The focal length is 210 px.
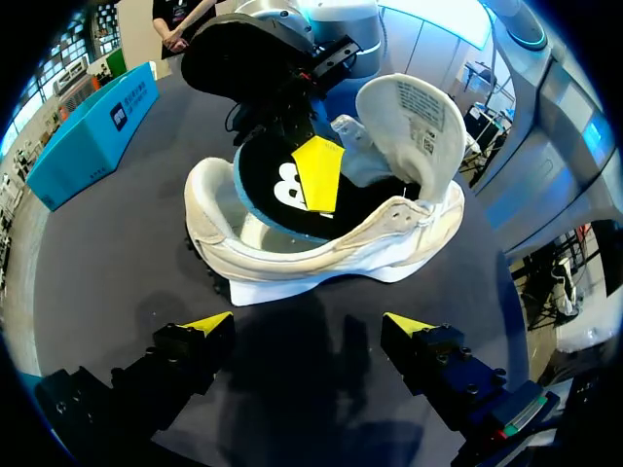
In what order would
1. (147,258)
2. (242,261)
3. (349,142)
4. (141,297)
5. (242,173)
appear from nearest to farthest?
(242,173), (242,261), (349,142), (141,297), (147,258)

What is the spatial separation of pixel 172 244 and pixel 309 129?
192 mm

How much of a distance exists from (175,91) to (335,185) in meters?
0.64

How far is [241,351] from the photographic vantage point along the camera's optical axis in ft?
0.52

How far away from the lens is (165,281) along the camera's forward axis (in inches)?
6.92

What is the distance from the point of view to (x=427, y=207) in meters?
0.12

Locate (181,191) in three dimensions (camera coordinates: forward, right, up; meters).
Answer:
(0.229, -0.169, 0.062)

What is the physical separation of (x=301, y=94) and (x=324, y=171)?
0.06 m

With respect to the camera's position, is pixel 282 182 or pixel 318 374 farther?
pixel 318 374

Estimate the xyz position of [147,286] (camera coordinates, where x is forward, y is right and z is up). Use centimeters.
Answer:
(17.0, -17.8, -5.3)

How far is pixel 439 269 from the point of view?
0.688ft

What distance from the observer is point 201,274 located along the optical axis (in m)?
0.18

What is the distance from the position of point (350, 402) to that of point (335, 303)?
0.331ft

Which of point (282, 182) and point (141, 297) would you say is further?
point (141, 297)

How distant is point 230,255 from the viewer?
0.11m

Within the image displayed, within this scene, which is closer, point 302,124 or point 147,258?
point 302,124

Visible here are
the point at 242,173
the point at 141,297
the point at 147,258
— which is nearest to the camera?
the point at 242,173

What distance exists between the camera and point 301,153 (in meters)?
0.10

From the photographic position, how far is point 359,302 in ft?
0.62

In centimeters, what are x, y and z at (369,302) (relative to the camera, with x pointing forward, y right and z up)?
(18.8, 5.8, -6.2)

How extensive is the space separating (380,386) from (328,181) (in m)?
0.18

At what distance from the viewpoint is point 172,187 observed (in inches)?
9.09

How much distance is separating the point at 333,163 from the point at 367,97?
1.94 inches
